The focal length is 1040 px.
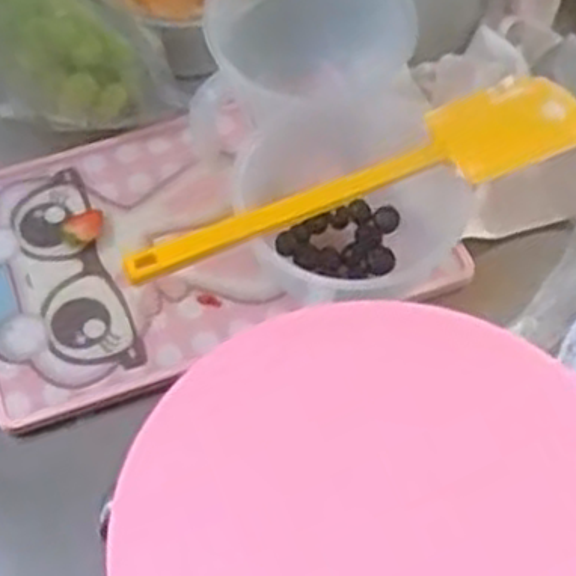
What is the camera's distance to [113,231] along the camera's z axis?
0.78 m

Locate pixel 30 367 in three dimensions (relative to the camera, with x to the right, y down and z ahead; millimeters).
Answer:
(-179, 55, 720)

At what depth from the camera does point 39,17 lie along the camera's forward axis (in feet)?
2.65

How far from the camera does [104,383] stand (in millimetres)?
714

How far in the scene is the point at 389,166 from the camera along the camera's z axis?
2.238ft

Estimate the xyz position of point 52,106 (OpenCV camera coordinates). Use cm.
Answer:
(-18.5, -14.2, 80.8)

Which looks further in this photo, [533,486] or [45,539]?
[45,539]

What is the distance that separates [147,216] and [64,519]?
0.757ft

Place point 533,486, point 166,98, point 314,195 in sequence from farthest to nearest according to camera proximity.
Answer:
1. point 166,98
2. point 314,195
3. point 533,486

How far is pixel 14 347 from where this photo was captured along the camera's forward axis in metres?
0.72

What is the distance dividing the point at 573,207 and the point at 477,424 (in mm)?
257

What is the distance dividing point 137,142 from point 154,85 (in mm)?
50

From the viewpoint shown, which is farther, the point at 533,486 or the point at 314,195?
the point at 314,195

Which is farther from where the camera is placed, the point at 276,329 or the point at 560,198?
the point at 560,198

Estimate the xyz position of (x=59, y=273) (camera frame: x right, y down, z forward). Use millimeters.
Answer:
(-169, -11, 766)

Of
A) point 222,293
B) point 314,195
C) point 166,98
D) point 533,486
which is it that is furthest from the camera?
point 166,98

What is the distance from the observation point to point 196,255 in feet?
2.15

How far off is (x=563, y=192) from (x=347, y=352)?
10.66 inches

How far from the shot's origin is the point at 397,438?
0.61 m

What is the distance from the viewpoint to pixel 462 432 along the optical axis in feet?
2.00

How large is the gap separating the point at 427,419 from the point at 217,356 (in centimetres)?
12.7

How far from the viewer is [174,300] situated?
0.74 m

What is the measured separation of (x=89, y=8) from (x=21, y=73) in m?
0.09
